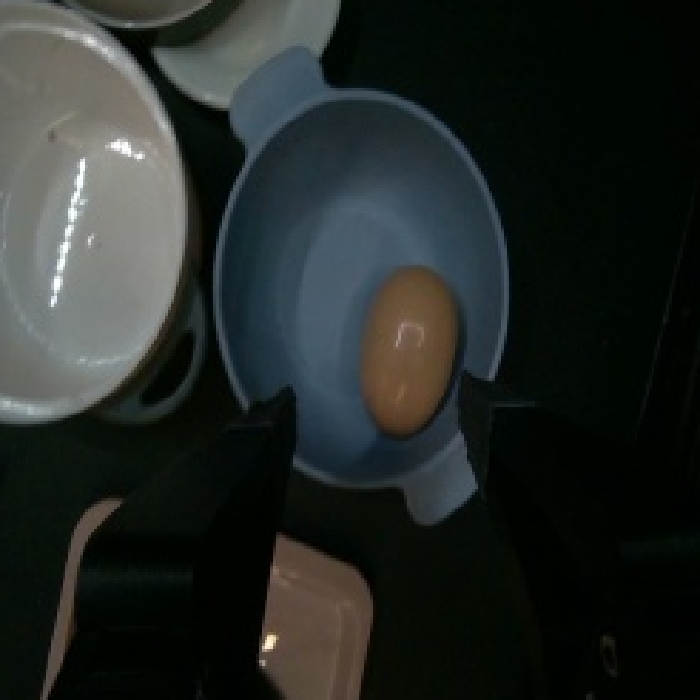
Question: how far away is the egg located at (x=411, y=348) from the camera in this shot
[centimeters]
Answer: 19.7 cm

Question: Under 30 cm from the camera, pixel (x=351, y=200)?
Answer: yes

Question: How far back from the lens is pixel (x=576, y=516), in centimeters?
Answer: 8.1 cm

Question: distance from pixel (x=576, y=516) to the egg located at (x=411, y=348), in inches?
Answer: 4.7 in

